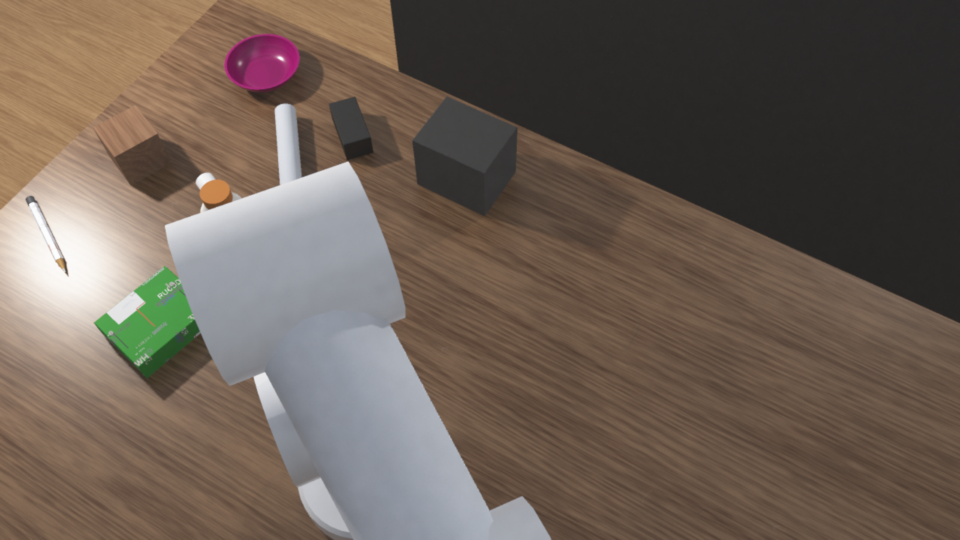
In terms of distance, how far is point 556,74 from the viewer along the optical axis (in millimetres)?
1544

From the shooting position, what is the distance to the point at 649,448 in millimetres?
878

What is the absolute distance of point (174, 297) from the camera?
36.87 inches

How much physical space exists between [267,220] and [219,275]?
37 millimetres

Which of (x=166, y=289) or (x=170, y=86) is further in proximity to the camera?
(x=170, y=86)

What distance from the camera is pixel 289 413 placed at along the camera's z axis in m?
0.477

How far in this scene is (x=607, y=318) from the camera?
95.1cm

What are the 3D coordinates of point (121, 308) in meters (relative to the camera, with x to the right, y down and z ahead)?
(-0.367, 0.040, 0.930)

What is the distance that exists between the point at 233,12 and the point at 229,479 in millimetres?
630

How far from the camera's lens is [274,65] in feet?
3.713

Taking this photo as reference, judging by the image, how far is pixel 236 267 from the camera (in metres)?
0.445

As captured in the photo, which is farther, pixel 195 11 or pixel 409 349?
pixel 195 11

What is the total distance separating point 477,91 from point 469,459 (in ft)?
3.195

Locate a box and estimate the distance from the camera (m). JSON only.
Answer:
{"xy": [151, 322], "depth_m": 0.922}

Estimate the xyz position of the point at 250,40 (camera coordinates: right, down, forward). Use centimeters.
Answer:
(-28.5, -28.5, 112.8)

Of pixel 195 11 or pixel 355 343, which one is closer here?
pixel 355 343

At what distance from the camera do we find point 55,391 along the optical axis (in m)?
0.914

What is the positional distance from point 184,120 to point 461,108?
35.1 centimetres
